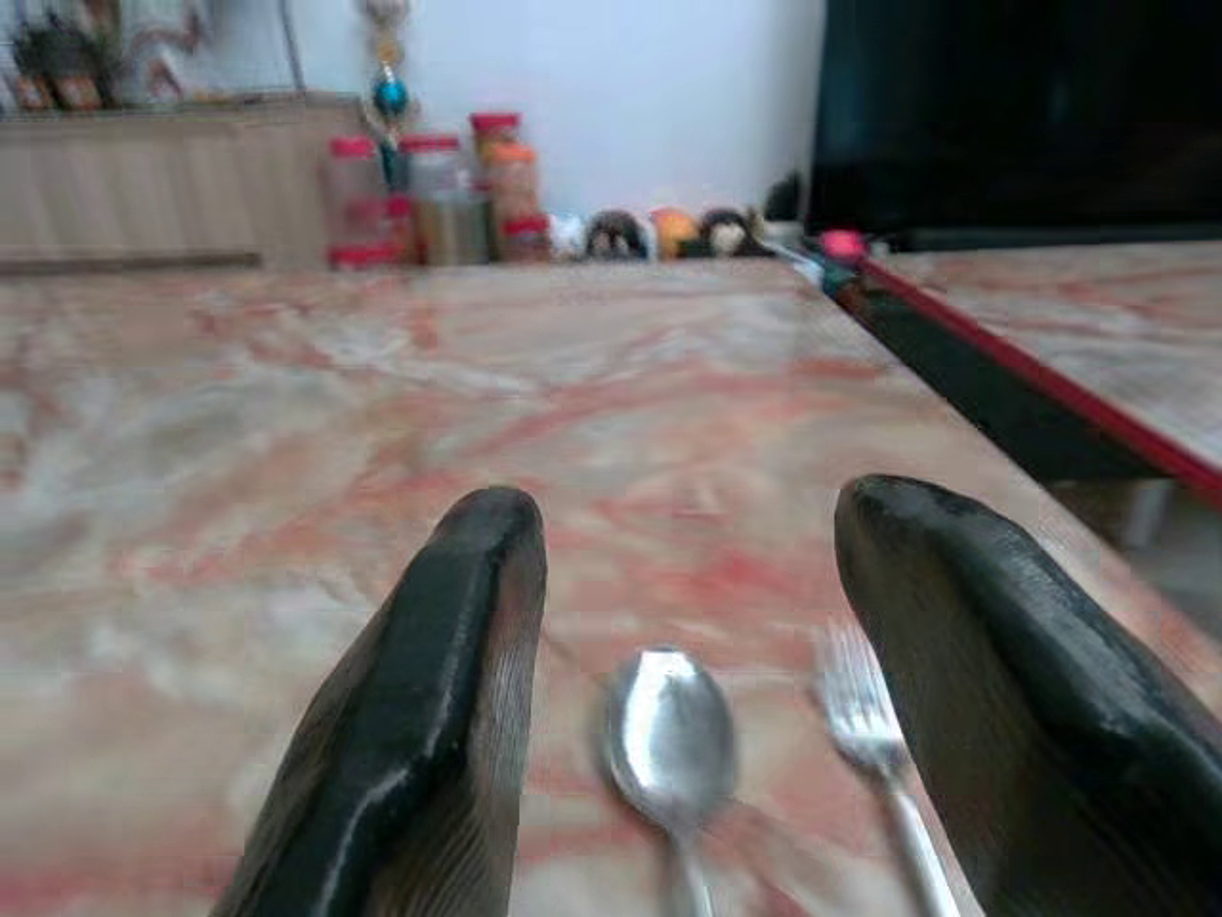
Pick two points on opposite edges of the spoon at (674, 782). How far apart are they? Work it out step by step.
Physical size ≈ 3.7 cm
Endpoints: (615, 782), (734, 782)
Apparent size = 734 - 615 = 119 px
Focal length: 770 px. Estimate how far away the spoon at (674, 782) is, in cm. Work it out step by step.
Distance = focal length × physical size / apparent size = 770 × 3.7 / 119 = 23.9 cm
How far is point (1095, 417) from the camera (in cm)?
51.5
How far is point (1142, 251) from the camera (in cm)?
91.1
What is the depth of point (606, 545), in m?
0.37
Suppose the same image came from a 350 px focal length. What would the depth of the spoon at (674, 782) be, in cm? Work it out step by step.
Distance = focal length × physical size / apparent size = 350 × 3.7 / 119 = 10.9 cm
